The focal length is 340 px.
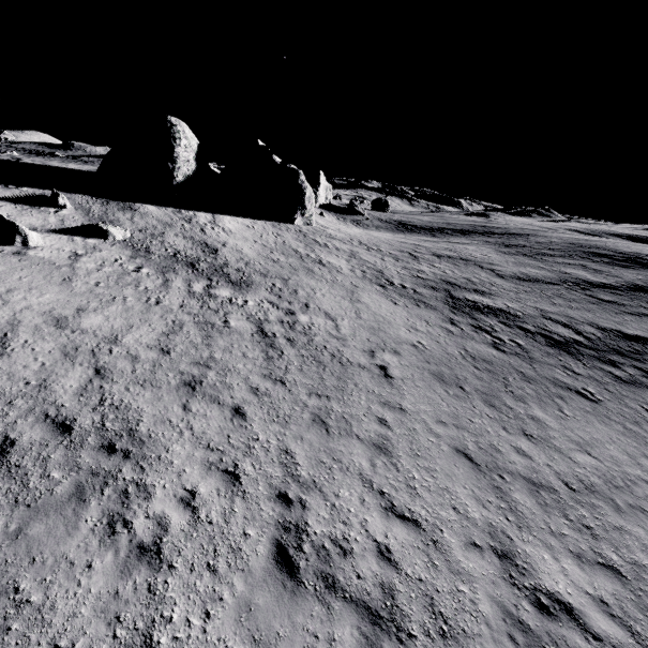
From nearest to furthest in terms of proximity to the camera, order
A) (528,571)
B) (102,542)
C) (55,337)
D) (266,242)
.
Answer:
(102,542)
(528,571)
(55,337)
(266,242)

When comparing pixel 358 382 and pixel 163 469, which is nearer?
pixel 163 469

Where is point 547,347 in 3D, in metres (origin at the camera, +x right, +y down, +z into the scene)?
(11.65, 1.22, 17.87)

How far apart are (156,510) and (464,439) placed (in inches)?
329

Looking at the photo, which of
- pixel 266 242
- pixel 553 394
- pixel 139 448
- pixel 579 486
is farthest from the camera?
pixel 266 242

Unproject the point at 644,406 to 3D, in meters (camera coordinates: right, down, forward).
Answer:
(12.62, 3.25, 13.53)

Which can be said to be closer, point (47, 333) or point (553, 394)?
point (47, 333)

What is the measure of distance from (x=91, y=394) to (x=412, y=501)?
344 inches

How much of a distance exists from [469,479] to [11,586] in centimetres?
932

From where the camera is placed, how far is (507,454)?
9.97m

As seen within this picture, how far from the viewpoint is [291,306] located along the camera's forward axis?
58.5ft

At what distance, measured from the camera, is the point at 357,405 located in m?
11.1

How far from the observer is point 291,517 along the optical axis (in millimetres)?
7083

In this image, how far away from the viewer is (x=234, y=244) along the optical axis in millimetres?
25597

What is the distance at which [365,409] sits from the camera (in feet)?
35.9

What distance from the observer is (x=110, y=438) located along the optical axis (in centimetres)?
800

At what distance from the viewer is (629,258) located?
42.1 meters

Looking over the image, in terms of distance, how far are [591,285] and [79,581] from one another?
3834 cm

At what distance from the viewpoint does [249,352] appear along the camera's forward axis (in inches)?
507

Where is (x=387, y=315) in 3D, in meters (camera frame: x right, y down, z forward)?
(3.50, -0.48, 19.01)

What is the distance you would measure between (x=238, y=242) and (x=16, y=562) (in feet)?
76.2

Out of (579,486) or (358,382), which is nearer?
(579,486)

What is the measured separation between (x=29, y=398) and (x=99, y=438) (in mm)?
2393
